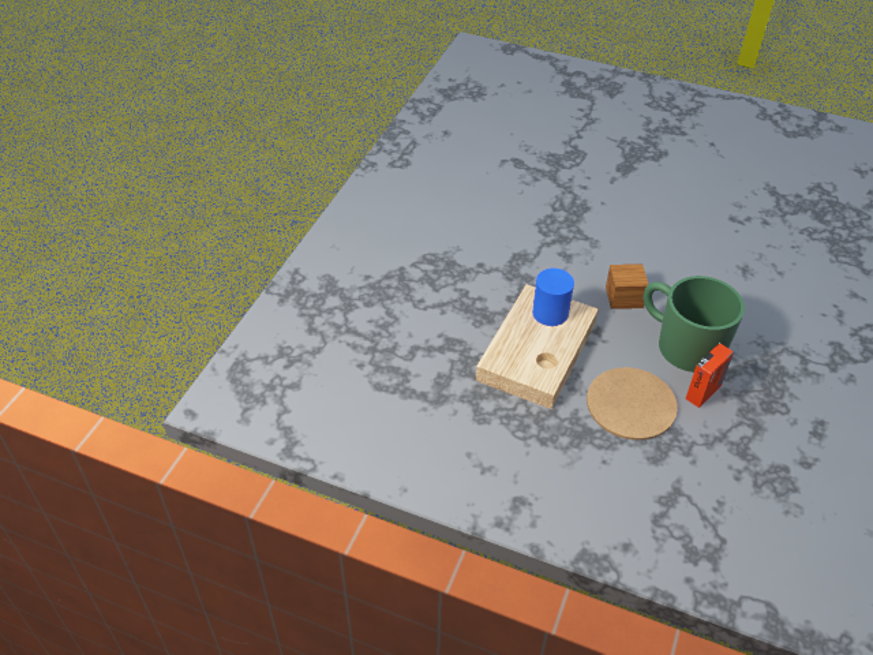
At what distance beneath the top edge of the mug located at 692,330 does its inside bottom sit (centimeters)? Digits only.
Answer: 7.1
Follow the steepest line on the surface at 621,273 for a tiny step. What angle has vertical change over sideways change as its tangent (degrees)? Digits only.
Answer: 1
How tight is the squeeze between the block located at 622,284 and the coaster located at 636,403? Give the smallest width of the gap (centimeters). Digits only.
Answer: 9.3
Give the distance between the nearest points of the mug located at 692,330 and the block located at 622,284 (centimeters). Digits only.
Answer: 1.2
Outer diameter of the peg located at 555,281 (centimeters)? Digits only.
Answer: 4.2
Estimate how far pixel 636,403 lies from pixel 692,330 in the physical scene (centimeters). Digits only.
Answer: 9.7
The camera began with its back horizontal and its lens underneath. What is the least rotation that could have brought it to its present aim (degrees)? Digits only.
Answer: 43
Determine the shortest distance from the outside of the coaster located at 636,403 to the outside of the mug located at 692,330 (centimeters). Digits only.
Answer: 2.9
